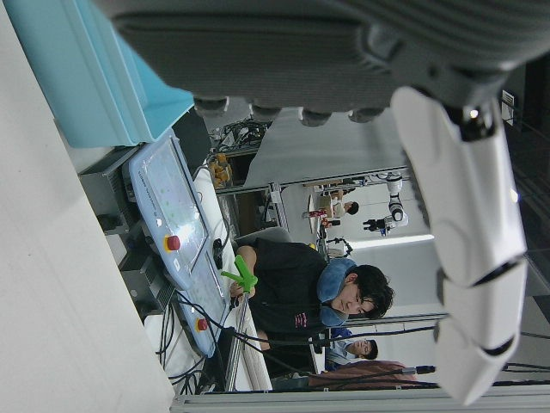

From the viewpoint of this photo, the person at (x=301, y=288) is 179.9cm away.
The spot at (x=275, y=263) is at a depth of 177.3cm.
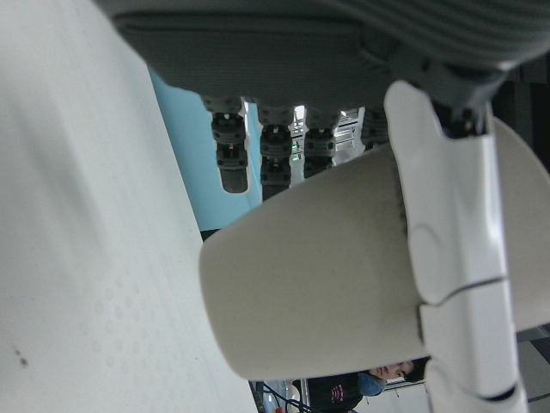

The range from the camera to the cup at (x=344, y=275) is 10.4cm.
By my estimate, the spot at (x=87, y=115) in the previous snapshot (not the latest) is 54.5cm from the camera.
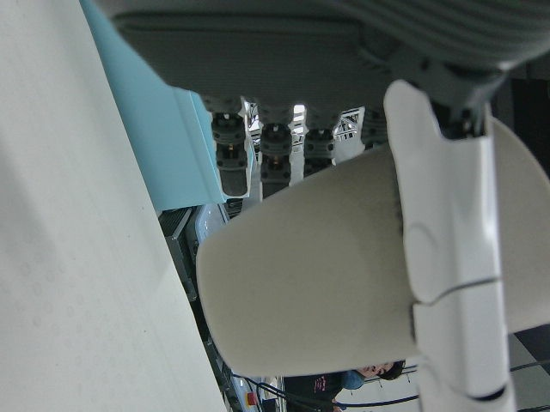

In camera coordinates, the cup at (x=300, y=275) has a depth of 10.8cm.
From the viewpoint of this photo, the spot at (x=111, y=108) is 45.5cm away.
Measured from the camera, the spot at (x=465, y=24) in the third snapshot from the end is 7.0cm away.
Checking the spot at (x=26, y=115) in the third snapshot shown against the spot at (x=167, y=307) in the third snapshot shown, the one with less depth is the spot at (x=26, y=115) in the third snapshot shown.
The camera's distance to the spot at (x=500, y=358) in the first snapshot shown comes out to 17.0cm.
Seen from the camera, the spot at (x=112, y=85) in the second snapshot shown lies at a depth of 35.5cm.
